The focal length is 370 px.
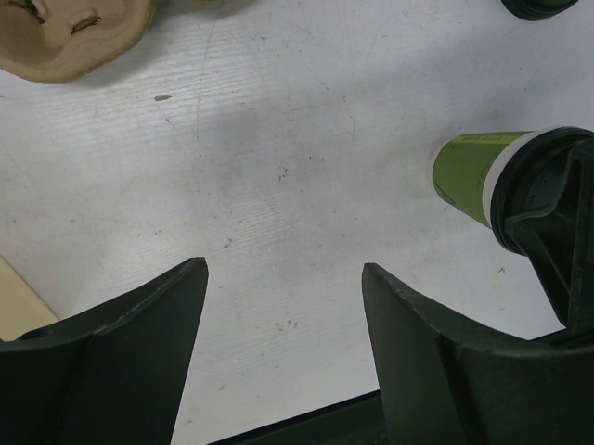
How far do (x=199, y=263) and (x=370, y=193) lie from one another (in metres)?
0.228

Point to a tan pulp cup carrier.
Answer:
(70, 37)

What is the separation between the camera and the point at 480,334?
0.254 feet

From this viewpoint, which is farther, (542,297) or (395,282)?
(542,297)

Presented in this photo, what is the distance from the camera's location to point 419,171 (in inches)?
13.38

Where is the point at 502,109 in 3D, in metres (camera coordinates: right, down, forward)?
(0.194, -0.109, 0.337)

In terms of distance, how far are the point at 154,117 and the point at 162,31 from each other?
62 millimetres

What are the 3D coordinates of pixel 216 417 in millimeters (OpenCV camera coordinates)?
(-82, 200, 380)

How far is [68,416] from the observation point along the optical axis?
2.56 inches

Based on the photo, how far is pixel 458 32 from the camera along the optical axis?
1.012 feet

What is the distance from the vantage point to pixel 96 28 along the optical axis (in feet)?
0.710

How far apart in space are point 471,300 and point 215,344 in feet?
0.906

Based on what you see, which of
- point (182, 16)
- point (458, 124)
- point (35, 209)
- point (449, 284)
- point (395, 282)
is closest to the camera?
point (395, 282)

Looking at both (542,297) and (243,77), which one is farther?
(542,297)

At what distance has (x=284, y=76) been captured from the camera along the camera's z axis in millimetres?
293

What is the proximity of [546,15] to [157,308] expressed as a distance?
38.3 cm

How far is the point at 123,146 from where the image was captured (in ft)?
0.938

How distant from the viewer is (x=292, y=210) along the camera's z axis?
328 mm
